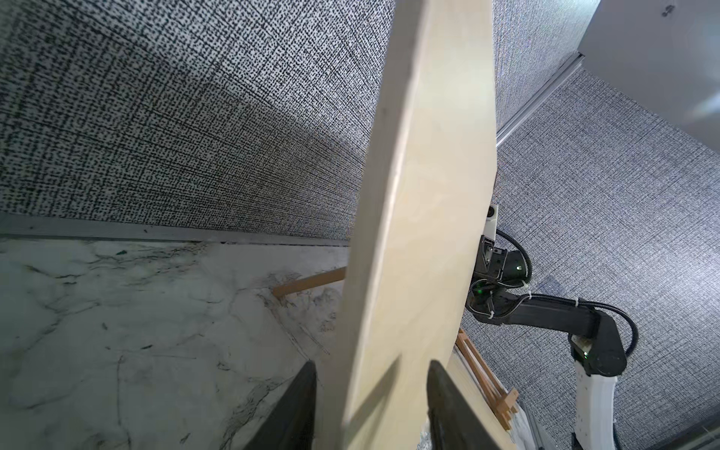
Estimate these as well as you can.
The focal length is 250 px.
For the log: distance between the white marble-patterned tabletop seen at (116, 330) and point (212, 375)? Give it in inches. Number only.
3.1
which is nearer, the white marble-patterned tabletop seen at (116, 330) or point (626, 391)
white marble-patterned tabletop seen at (116, 330)
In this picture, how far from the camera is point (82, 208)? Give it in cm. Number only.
24.0
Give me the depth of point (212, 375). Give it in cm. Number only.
22.2
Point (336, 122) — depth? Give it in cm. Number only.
40.1
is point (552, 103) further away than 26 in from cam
Yes.
